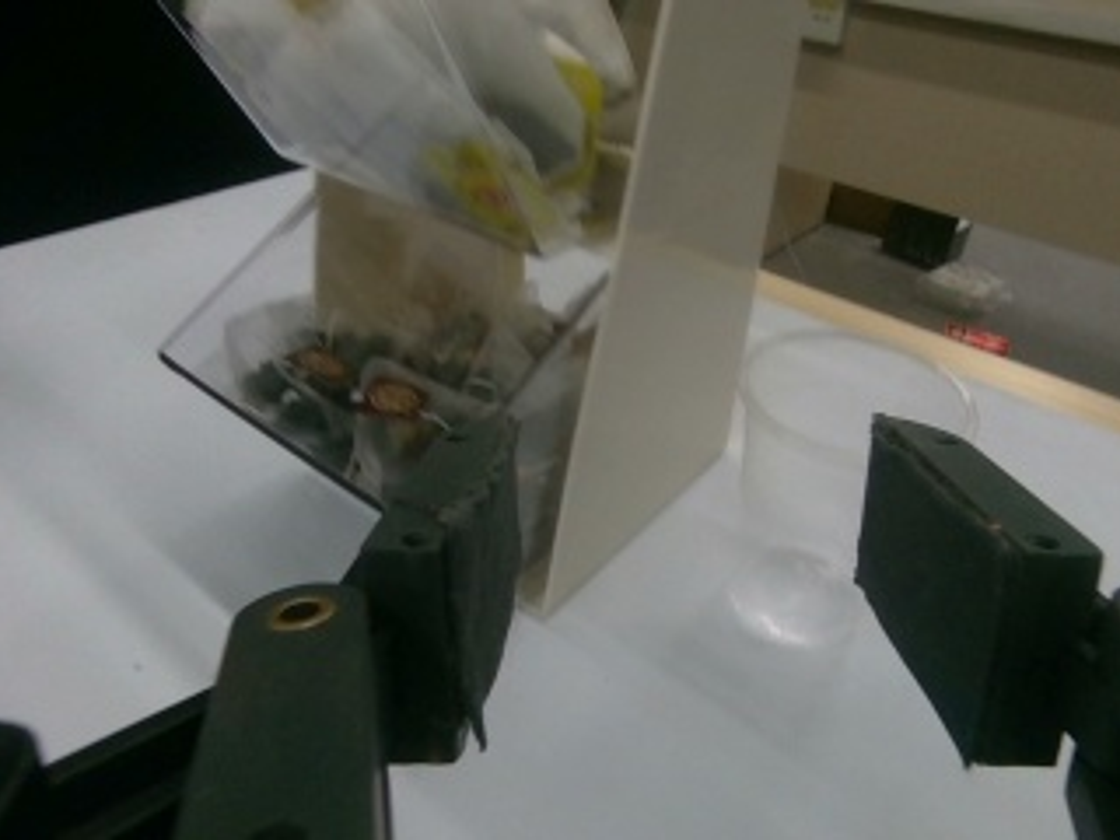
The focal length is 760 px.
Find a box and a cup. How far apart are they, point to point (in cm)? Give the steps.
Box: at (460, 264), depth ≈ 27.0 cm
Cup: at (817, 460), depth ≈ 20.6 cm
Offset in the image plane ≈ 12.9 cm
Depth offset = 27.0 − 20.6 = 6.4 cm
Distance = √(offset in the image plane² + depth offset²) = √(12.9² + 6.4²) = 14.4 cm
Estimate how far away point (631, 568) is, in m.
0.289
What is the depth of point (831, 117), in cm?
150.7
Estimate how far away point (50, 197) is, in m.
1.007
